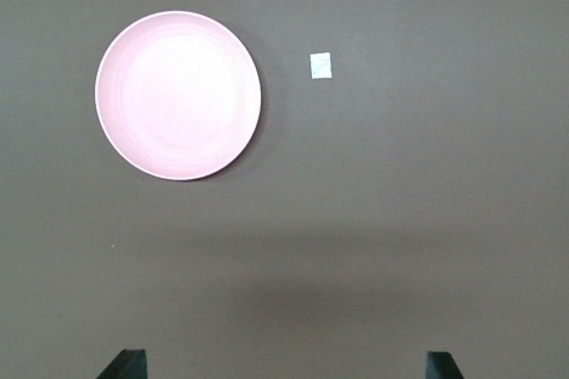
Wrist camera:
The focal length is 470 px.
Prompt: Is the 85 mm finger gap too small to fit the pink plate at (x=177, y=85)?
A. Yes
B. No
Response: A

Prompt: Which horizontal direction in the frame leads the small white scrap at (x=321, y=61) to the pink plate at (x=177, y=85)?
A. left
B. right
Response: A

